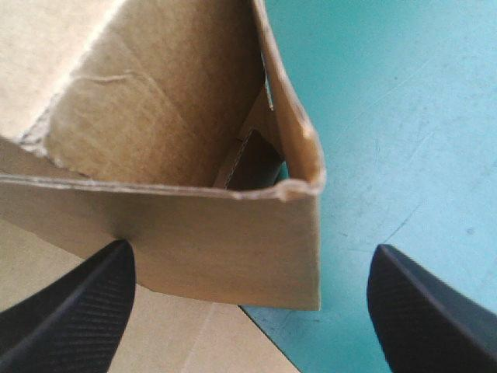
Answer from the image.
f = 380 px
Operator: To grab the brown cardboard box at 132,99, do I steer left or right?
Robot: left
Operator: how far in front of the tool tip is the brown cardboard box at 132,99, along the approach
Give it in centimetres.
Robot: 0.8
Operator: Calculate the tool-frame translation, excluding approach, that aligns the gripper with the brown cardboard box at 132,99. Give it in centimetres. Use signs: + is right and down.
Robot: [-3.4, -5.3]
